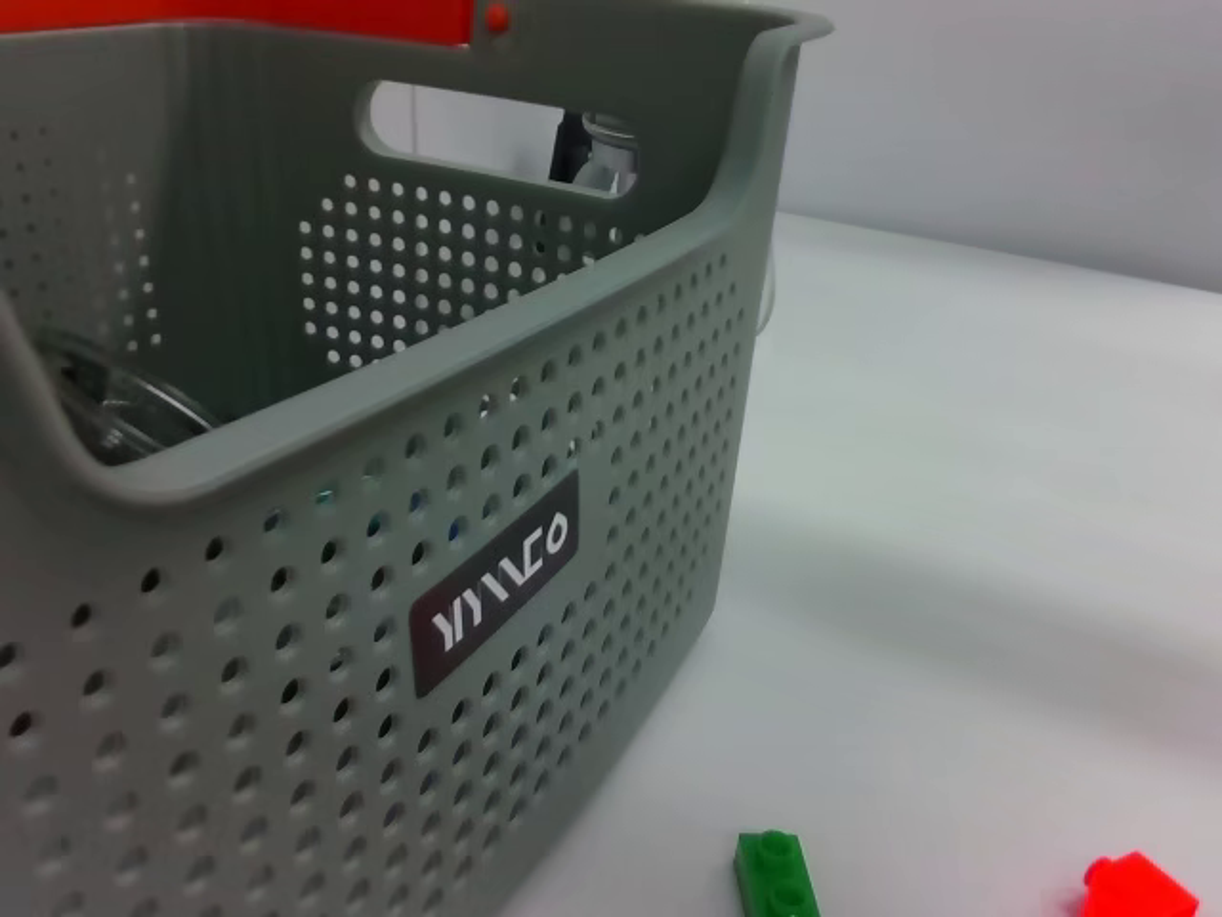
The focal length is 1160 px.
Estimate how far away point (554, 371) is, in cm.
22.1
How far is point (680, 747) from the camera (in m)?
0.343
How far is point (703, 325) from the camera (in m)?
0.292
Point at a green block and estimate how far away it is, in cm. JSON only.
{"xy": [774, 879], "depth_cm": 29.0}
